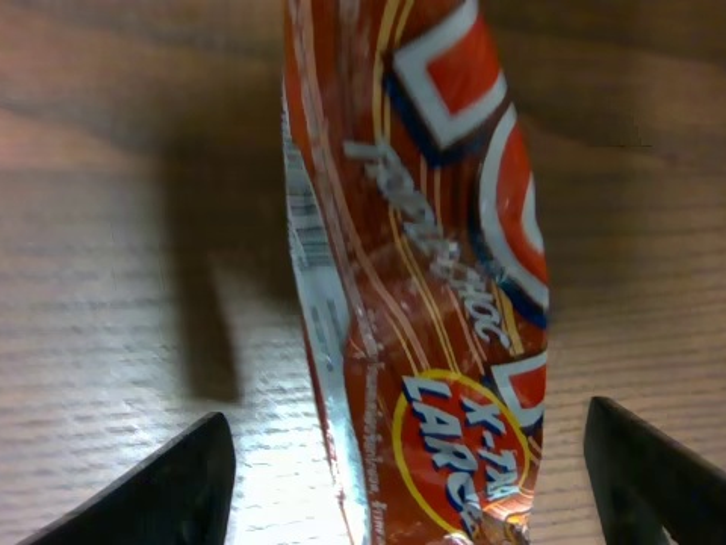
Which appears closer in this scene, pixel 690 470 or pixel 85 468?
pixel 690 470

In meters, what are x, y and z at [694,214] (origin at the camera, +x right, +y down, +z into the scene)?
(0.079, -0.014, 0.111)

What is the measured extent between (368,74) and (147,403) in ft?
0.278

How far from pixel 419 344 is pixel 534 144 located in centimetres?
5.8

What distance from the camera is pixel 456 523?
0.261 feet

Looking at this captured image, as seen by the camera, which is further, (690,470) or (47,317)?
(47,317)

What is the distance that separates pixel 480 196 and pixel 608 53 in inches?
2.45

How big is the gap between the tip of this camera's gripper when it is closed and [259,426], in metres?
0.035

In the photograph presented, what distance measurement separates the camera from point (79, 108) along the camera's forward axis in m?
0.093

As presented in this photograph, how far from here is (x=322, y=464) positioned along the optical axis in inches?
4.60

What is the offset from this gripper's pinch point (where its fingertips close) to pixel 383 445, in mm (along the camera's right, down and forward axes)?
(-3, -8, -19)

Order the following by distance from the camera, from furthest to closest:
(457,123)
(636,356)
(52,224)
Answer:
(636,356), (52,224), (457,123)

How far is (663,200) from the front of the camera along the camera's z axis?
10.9 centimetres

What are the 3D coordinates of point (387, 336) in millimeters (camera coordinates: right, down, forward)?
(4, 9, 71)

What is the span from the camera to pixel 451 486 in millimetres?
77

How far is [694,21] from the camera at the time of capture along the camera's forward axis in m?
0.100

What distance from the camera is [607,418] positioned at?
0.272ft

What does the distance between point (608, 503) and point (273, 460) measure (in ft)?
0.234

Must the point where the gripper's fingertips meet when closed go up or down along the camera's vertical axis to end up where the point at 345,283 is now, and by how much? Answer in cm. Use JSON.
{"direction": "up", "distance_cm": 3.3}

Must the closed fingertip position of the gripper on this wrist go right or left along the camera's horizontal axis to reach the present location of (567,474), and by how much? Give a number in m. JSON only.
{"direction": "right", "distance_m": 0.047}

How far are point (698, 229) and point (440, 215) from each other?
8.4cm

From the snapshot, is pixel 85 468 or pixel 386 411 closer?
pixel 386 411

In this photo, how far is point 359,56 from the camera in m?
0.062

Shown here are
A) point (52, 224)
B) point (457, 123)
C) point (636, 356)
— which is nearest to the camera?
point (457, 123)

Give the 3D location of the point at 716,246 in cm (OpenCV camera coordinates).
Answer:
(8.6, -0.6, 11.3)

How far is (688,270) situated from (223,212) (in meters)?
0.109

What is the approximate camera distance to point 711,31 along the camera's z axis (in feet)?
0.332
